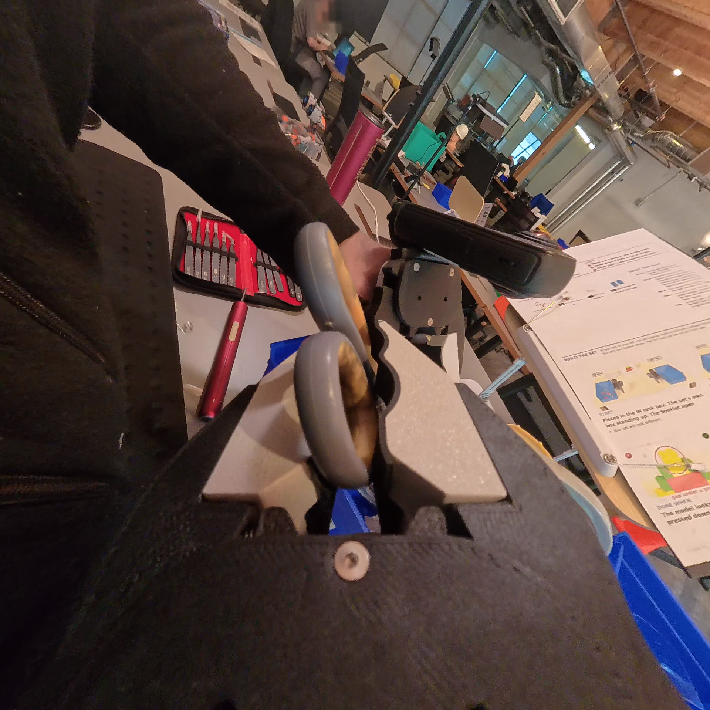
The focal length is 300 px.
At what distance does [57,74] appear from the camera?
121 mm

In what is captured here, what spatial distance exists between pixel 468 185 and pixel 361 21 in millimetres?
4709

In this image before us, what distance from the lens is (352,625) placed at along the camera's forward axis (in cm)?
4.3

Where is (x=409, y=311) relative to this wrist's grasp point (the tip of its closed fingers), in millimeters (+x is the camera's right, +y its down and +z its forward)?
(37, -15, 53)

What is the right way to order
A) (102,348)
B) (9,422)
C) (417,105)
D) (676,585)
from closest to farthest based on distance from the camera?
(9,422) → (102,348) → (417,105) → (676,585)

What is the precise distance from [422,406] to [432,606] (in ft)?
0.157

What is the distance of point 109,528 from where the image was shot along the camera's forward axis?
0.632ft

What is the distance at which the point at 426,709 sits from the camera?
36 millimetres

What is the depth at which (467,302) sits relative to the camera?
2.519 metres

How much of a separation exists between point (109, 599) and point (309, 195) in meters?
0.265

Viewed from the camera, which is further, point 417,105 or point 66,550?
point 417,105

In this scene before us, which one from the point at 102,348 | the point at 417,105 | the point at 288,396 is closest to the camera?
the point at 288,396

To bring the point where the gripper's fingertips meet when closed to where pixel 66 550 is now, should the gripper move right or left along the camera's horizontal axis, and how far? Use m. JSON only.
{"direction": "left", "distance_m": 0.160}

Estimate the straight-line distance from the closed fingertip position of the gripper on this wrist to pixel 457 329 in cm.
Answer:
13.1

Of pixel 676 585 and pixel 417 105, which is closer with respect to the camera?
pixel 417 105

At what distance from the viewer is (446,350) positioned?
24.3cm

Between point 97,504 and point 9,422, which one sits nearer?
point 9,422

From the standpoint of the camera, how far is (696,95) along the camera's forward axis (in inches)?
169.19

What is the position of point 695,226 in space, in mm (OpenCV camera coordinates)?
(5494, -2072, 4802)

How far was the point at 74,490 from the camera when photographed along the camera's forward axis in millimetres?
159

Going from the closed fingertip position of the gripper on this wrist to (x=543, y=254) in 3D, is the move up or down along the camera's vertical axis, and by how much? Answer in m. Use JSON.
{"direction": "up", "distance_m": 0.032}

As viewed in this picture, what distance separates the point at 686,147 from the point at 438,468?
7.845 meters

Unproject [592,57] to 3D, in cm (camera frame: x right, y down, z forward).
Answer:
(364.4, -455.5, 456.1)

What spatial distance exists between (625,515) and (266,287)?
1.696ft

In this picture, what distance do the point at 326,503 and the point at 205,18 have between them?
0.360 metres

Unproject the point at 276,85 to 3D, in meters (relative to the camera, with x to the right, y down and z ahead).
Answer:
(-0.403, -1.386, 1.535)

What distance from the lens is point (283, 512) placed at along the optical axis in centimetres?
5.9
